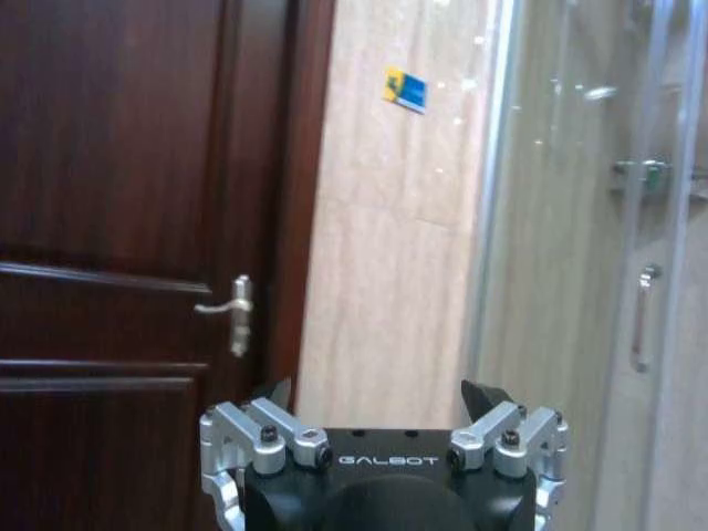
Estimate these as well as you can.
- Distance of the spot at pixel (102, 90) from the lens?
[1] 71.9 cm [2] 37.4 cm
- [1] 71.9 cm
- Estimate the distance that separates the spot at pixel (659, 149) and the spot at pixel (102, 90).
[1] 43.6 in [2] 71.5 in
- [1] 43.6 in
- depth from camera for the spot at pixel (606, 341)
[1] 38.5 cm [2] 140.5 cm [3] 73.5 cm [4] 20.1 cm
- [3] 73.5 cm
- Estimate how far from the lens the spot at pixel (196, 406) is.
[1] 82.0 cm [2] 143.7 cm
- [1] 82.0 cm
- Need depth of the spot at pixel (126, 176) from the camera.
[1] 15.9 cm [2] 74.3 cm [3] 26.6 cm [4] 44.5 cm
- [2] 74.3 cm
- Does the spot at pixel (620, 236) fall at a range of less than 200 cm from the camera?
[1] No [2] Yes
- [2] Yes
